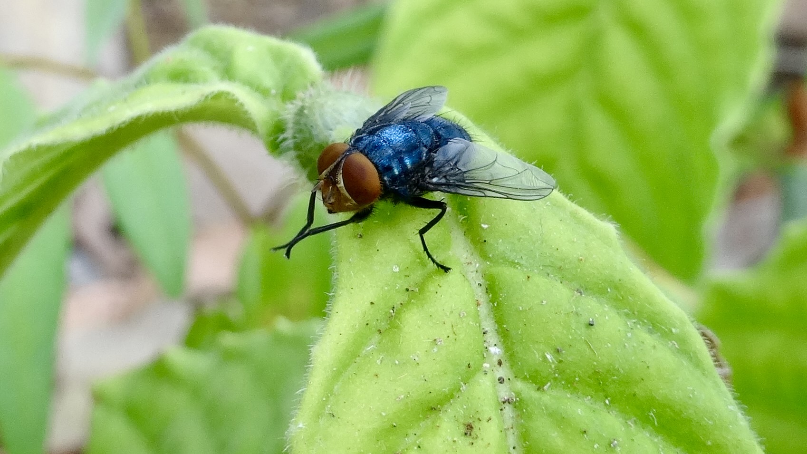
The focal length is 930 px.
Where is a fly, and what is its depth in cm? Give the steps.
Pixel: (416, 166)
Opposite edges: (319, 174), (546, 174)
Apparent size = 546 - 319 = 227 px
Physical size ≈ 1.0 cm
Depth = focal length · physical size / apparent size = 930 · 1.0 / 227 = 4.1 cm
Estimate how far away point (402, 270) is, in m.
0.033
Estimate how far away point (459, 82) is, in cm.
6.0
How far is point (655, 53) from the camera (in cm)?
6.0
